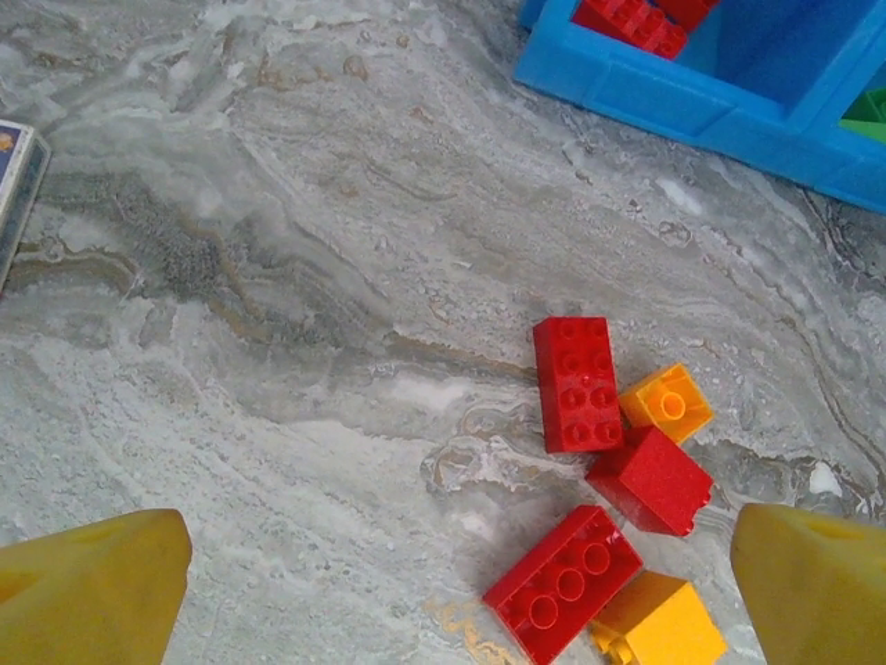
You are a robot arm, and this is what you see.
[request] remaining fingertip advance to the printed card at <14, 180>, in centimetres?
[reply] 15.2
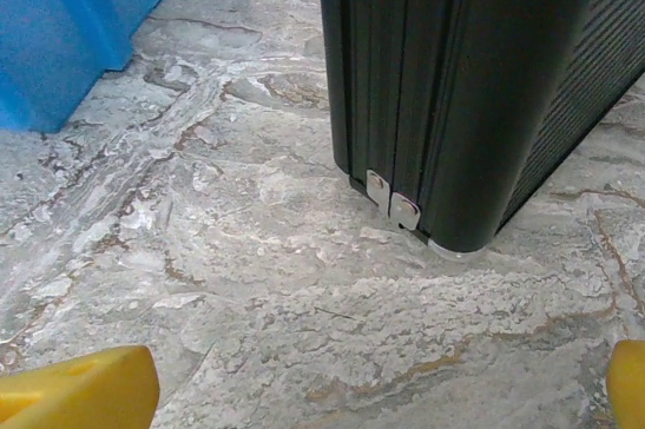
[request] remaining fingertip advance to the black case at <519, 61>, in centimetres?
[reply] 1.9
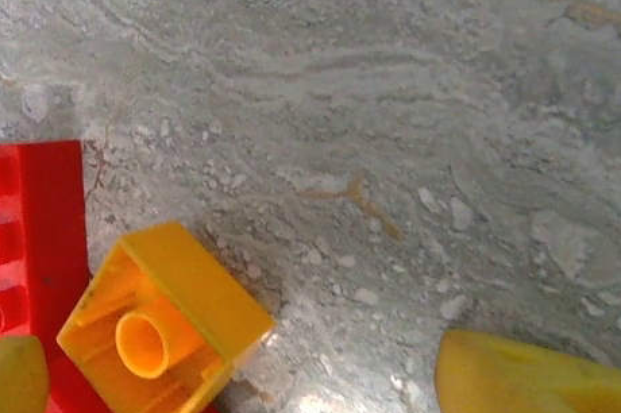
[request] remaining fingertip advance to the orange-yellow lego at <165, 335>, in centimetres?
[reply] 0.7
